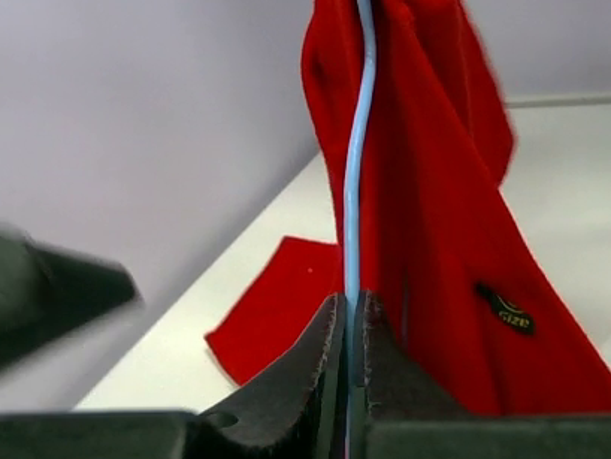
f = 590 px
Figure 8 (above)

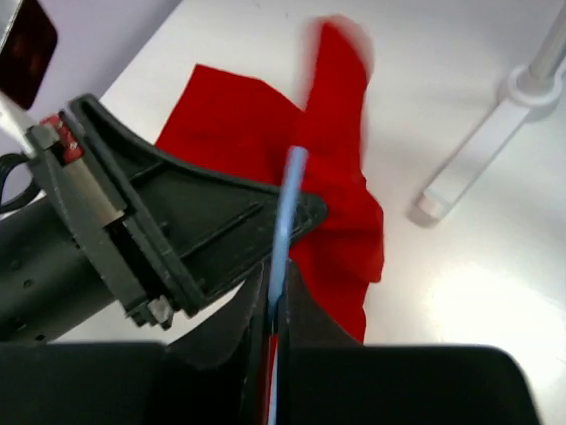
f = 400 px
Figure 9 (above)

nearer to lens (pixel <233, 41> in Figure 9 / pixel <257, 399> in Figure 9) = pixel <257, 399> in Figure 9
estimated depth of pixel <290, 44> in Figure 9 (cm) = 54.4
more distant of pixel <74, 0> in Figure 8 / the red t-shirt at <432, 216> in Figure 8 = pixel <74, 0> in Figure 8
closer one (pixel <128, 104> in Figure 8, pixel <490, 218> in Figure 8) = pixel <490, 218> in Figure 8
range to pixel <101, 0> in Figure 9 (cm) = 54.8
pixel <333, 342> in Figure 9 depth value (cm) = 7.7
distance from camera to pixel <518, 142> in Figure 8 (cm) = 61.0
